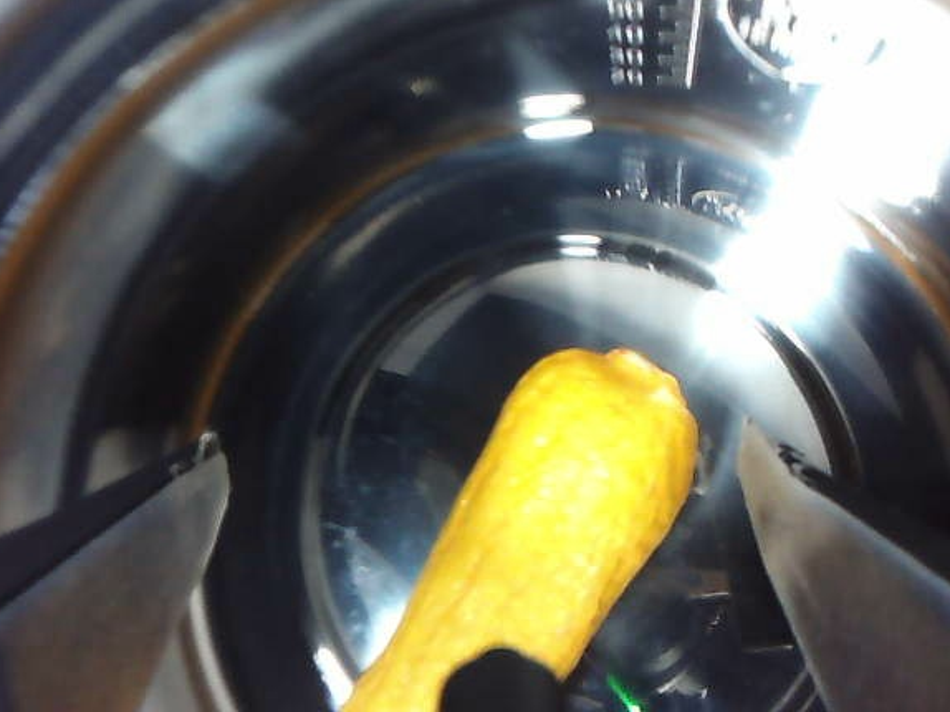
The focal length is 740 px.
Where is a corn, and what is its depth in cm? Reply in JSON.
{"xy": [553, 524], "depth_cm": 14.0}
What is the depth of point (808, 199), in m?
0.167
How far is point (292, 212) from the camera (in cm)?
17.3
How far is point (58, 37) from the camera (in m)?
0.126
